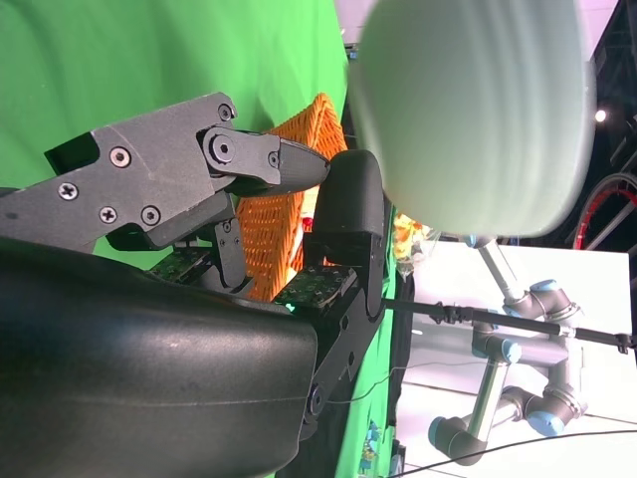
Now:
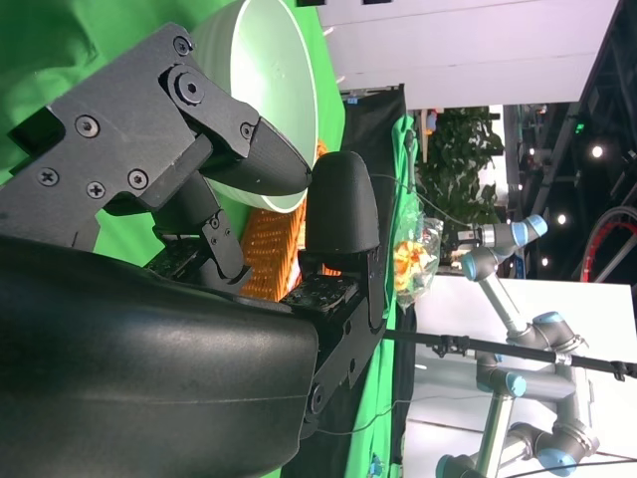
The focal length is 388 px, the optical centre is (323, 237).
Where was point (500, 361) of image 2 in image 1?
[496, 329]
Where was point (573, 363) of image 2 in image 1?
[577, 336]
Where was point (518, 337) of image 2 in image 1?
[514, 304]
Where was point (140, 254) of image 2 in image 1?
hidden
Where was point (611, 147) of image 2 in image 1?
[615, 112]
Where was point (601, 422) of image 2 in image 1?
[591, 386]
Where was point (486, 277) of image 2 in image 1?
[485, 244]
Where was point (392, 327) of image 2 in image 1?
[392, 296]
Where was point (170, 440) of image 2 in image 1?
on the gripper
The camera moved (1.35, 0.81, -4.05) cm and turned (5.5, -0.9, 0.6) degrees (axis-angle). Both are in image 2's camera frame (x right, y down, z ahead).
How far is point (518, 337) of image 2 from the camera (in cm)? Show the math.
Match in image 1: (514, 304)
Lens distortion: small
Corrected for the turn = (514, 304) rotated by (-5.5, 0.9, -0.6) degrees = (527, 342)
Shift in x = 527 - 518 = 9 px, too small to triangulate
Depth ≈ 153.8 cm
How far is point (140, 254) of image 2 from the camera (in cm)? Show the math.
Match in image 1: hidden, so can't triangulate
Depth ≈ 31.3 cm
